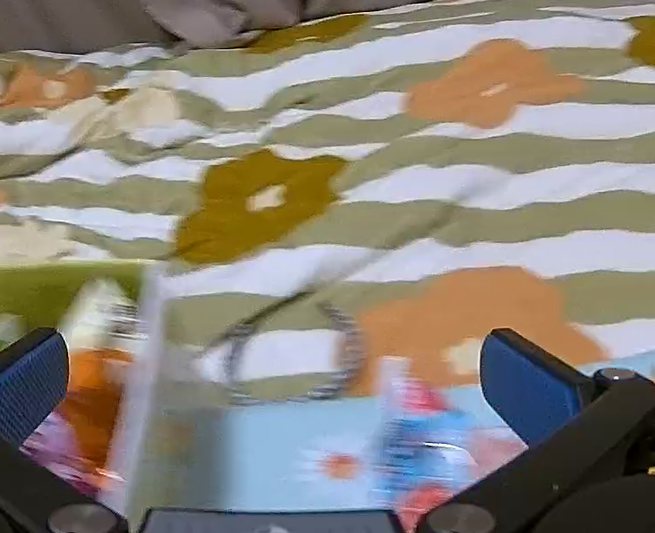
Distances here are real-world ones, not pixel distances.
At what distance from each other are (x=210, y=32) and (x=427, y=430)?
107.4cm

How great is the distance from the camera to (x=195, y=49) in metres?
1.222

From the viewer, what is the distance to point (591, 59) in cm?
95.3

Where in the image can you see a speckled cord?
[353,352]

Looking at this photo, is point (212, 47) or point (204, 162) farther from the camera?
point (212, 47)

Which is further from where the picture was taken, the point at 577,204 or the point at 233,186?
the point at 233,186

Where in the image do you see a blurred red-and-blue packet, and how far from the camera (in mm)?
(412, 428), 306 mm

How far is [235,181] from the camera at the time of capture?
0.914m

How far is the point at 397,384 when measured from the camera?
1.060 feet

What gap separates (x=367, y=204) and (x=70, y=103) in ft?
2.055

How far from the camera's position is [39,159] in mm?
1018

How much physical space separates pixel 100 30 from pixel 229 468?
1.276 metres

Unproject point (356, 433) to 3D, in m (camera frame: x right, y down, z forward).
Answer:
(0.019, 0.106, 0.396)

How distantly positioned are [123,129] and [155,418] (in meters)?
0.821

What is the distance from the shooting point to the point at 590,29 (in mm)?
1014

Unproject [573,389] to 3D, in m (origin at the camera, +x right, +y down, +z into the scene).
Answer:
(0.040, 0.021, 0.098)

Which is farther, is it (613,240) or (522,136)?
(522,136)

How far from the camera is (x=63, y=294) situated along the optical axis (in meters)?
0.379

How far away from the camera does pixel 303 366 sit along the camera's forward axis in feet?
2.198
